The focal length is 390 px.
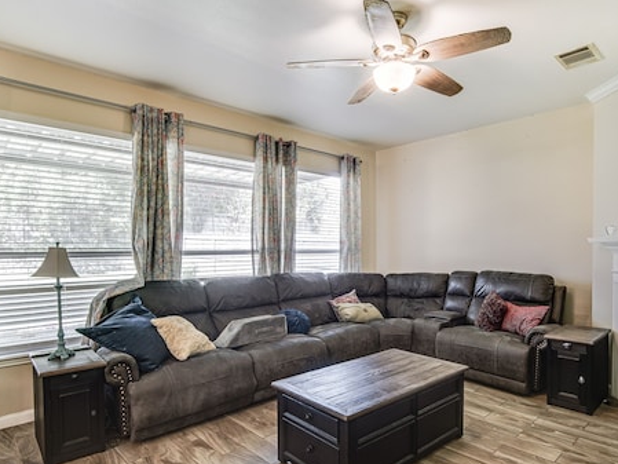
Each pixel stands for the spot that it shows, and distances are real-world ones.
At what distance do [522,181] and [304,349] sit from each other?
3096 mm

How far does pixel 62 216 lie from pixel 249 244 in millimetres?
1778

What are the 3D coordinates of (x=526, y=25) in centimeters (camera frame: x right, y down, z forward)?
(141, -133, 245)

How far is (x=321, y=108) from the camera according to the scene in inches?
163

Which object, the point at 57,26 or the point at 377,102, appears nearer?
the point at 57,26

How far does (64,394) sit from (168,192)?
187 cm

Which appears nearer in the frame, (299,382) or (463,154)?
(299,382)

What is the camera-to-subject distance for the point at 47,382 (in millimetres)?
2448

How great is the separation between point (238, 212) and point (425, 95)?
90.8 inches

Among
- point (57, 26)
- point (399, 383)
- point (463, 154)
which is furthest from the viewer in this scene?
point (463, 154)

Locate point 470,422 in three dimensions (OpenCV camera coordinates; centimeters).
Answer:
(125, 147, 284)

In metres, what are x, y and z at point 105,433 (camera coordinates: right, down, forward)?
(-1.39, 1.39, 2.71)

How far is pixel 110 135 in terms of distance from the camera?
3.53 m

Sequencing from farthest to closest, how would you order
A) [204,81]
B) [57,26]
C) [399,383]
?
[204,81] > [57,26] > [399,383]

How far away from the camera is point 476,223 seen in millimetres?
4725

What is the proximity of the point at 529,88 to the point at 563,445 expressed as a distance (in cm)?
295

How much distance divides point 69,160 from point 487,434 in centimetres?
390

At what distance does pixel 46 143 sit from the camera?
3269mm

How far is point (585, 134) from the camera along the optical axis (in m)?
3.79

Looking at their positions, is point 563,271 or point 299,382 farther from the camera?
point 563,271

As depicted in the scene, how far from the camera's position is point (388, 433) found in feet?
7.00

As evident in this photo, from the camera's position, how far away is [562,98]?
12.0 ft

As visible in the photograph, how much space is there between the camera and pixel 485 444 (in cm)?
250
